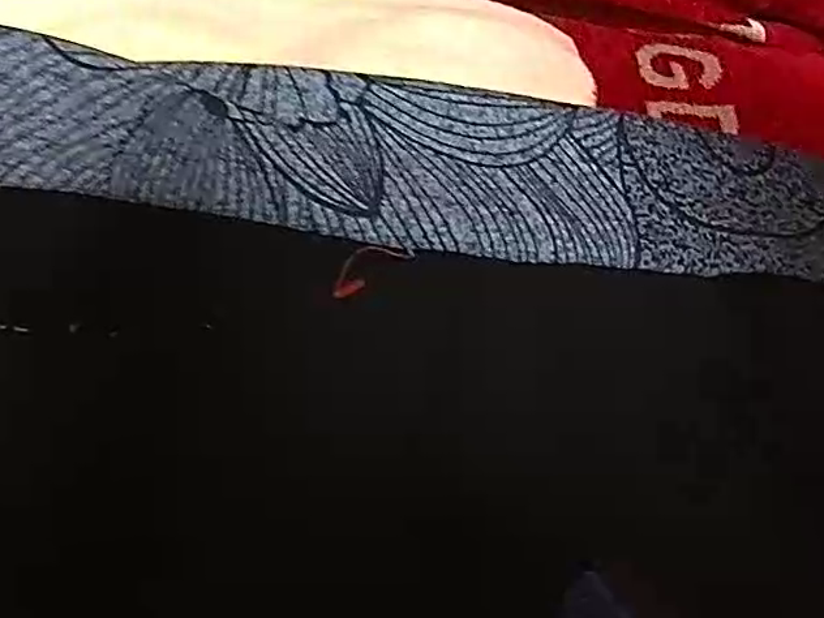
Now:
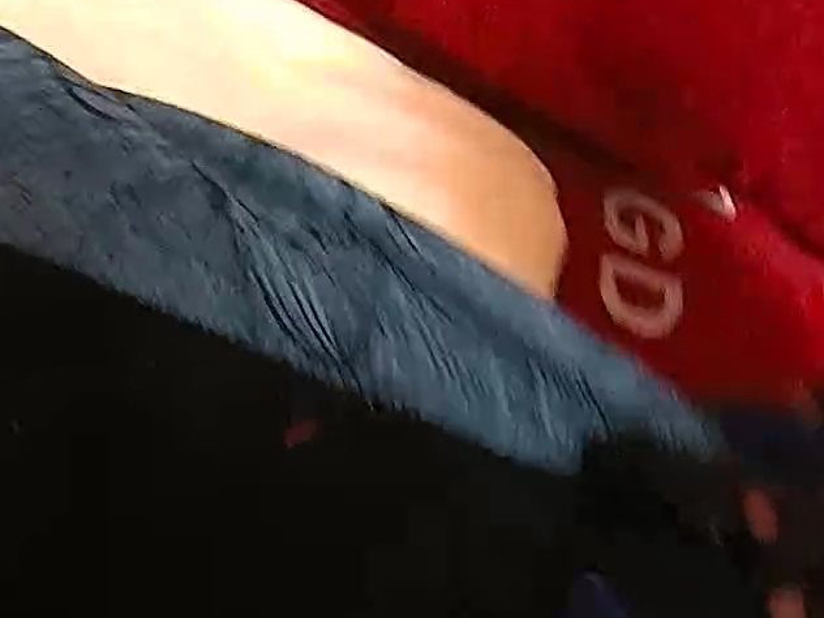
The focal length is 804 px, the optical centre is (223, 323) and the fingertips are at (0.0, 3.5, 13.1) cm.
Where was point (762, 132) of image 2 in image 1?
out of view
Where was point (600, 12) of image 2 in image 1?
out of view
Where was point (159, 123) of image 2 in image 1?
[157, 65]
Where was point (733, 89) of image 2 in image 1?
out of view
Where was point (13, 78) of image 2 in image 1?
[20, 61]
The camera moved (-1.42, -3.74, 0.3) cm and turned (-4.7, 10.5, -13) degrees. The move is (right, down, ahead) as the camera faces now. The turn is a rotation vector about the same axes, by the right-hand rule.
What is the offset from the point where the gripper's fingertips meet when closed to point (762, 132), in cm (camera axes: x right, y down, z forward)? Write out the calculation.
Match in image 1: out of view, so can't triangulate
Depth ≈ 20.2 cm
Right of the camera ≈ 16.6 cm
Down from the camera ≈ -5.9 cm
Offset = (right, down, depth) - fingertips = (16.6, -5.9, 20.2) - (0.0, 3.5, 13.1) = (16.6, -9.4, 7.1) cm
If I closed now, would that point be between the fingertips? no
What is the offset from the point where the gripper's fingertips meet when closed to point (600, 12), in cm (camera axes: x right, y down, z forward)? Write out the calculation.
Match in image 1: out of view, so can't triangulate
Depth ≈ 19.6 cm
Right of the camera ≈ 10.6 cm
Down from the camera ≈ -8.8 cm
Offset = (right, down, depth) - fingertips = (10.6, -8.8, 19.6) - (0.0, 3.5, 13.1) = (10.6, -12.3, 6.5) cm
If I closed now, would that point be between the fingertips? no
